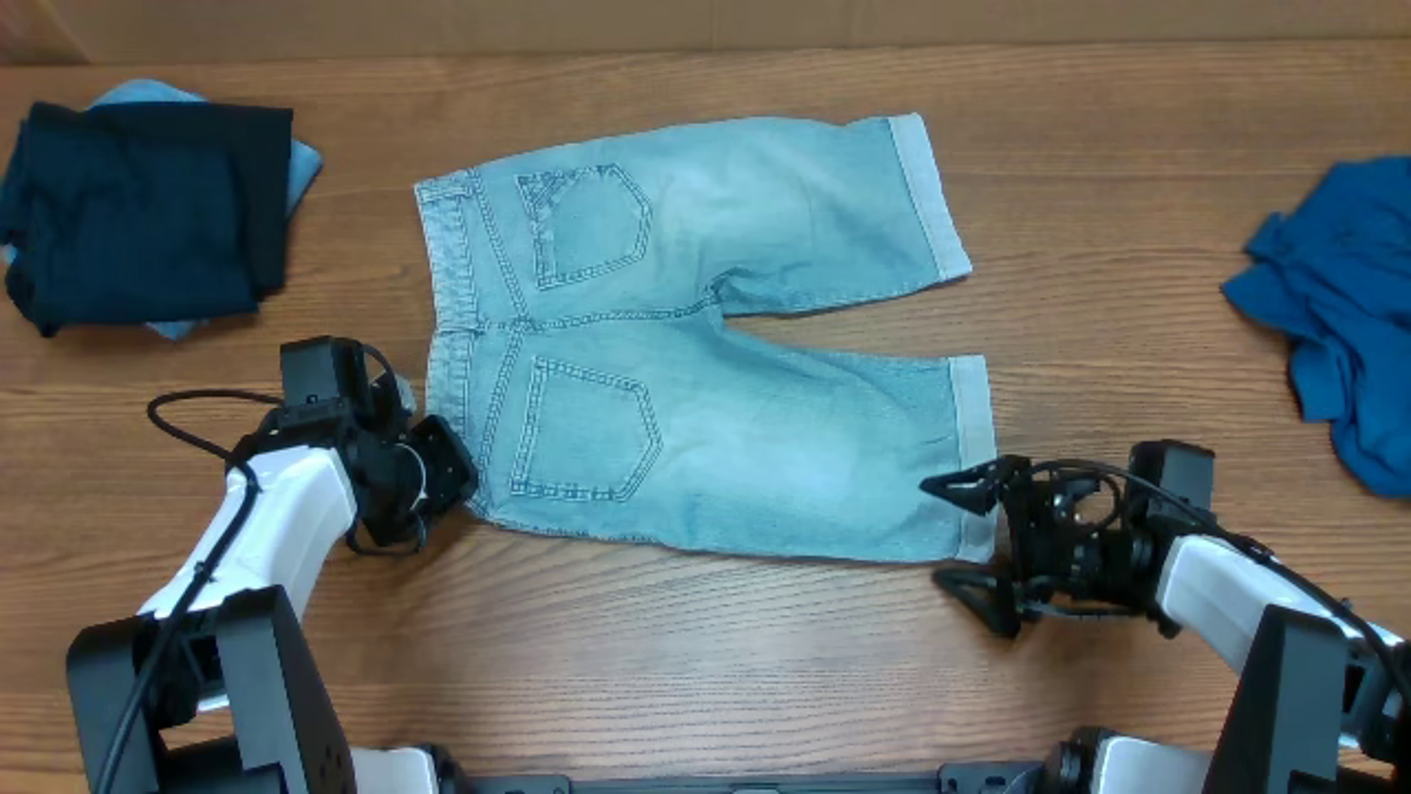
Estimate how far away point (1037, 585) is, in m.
0.795
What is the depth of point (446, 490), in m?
0.802
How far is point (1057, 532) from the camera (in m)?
0.788
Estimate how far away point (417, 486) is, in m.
0.779
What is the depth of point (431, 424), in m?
0.813
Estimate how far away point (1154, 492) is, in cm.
74.6
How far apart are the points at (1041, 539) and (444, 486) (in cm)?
47.4
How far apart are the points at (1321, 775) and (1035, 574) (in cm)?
35.4
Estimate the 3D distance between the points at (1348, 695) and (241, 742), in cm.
50.8
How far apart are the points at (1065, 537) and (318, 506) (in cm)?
54.4
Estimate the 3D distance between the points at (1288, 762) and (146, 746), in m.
0.493
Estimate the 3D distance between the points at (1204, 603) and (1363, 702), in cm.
12.5
